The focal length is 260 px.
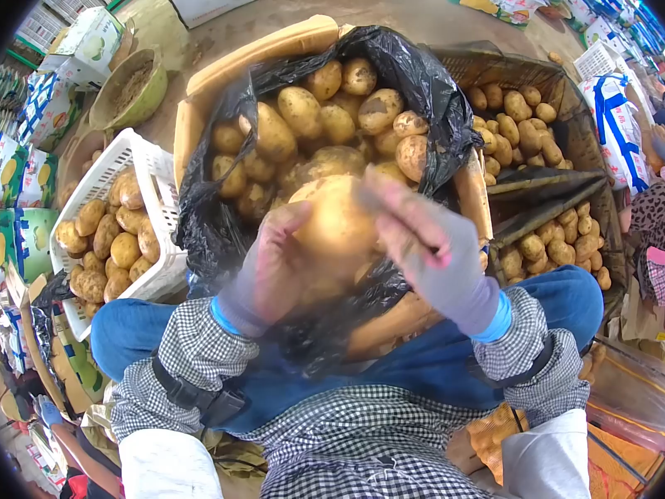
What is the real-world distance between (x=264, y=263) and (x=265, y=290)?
2.7 cm

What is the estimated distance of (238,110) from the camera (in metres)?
0.34

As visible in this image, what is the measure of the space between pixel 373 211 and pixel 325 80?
0.988ft

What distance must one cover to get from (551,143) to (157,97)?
135.7 cm

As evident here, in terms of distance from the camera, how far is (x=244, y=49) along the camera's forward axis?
319 millimetres

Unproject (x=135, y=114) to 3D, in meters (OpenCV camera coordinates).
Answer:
(-0.715, -0.481, 0.616)

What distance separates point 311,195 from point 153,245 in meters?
0.49

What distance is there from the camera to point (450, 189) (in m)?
0.35

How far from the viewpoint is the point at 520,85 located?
1.912 feet

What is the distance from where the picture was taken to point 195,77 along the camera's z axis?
33.8 cm

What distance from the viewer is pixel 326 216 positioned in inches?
8.21

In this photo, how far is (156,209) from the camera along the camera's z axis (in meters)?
0.42

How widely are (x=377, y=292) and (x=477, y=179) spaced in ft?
0.69

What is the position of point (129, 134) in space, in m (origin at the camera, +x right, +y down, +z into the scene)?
(-0.474, -0.264, 0.406)

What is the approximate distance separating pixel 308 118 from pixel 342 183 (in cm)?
22.4

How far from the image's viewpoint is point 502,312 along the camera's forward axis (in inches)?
7.63

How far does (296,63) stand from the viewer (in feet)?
1.17

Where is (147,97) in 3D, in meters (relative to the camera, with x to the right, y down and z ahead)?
(-0.664, -0.536, 0.605)
